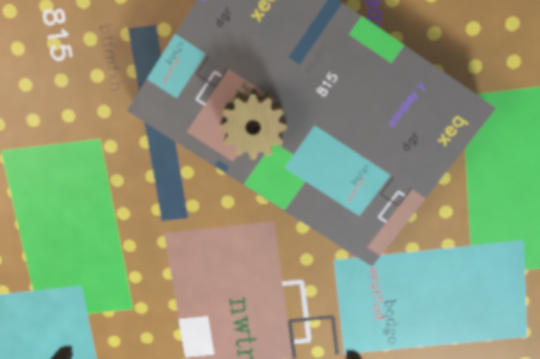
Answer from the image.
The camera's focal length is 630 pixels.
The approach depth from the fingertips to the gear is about 18.7 centimetres.
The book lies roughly 21.3 centimetres from the fingertips.
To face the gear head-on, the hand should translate 1.3 centimetres right and 1.7 centimetres up.
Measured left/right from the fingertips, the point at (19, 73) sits 13.3 centimetres left.
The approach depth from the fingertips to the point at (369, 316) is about 22.4 centimetres.
